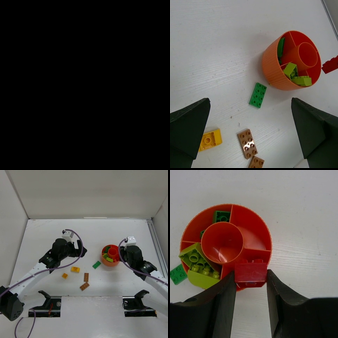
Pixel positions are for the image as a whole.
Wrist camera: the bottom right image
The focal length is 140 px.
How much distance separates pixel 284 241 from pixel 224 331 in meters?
0.262

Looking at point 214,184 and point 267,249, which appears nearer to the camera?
point 267,249

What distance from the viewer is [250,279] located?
13.2 centimetres

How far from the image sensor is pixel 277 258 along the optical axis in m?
0.314

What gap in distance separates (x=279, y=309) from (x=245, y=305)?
0.245m

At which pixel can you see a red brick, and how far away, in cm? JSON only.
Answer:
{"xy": [249, 268], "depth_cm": 13.4}

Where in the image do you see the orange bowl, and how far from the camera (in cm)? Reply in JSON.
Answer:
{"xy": [254, 222], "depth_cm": 25.2}

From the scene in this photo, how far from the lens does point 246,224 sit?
27.5cm

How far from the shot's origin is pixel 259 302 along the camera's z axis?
0.297m

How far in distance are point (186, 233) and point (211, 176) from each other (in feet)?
0.674

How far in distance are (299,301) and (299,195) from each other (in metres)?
0.337

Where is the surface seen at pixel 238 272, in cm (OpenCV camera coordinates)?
(-1.5, 1.8, 13.4)

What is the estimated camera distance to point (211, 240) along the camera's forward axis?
22.7 centimetres

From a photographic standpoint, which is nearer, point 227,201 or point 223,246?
point 223,246

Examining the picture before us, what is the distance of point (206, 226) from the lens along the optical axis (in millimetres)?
264

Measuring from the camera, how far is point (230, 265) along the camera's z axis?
21.4cm

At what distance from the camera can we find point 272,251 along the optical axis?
31.7 cm

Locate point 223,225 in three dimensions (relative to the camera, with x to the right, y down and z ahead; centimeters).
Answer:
(-4.6, -4.3, 21.1)

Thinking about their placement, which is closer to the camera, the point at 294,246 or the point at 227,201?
the point at 294,246
